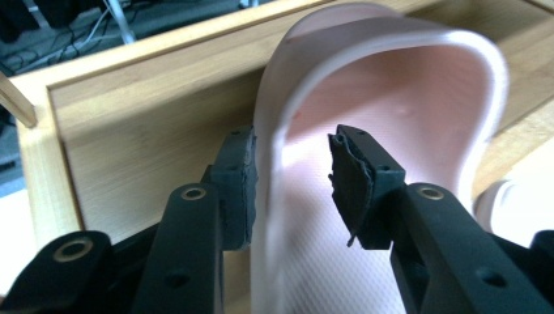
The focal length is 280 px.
Could you estimate how far pixel (140, 71) is from the camera? Tell me briefly.
Answer:
The range from the camera to pixel (140, 71) is 22.0 cm.
Could you estimate how far pixel (241, 25) is from the camera? Tell me briefly.
Answer:
The range from the camera to pixel (241, 25) is 24.6 cm.
Could you estimate how far pixel (503, 136) is from the camera? Tell me briefly.
Answer:
The range from the camera to pixel (503, 136) is 18.0 cm.
